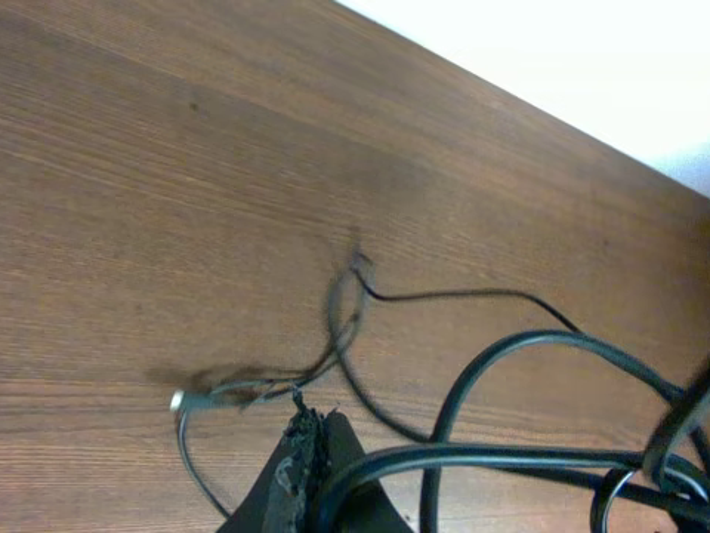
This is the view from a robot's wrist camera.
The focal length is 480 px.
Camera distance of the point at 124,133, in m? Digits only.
0.347

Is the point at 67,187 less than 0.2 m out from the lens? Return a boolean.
false

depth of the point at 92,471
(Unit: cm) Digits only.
29.6

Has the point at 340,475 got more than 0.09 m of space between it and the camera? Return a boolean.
false

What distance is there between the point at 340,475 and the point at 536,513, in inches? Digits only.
20.8

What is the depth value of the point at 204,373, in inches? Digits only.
13.6

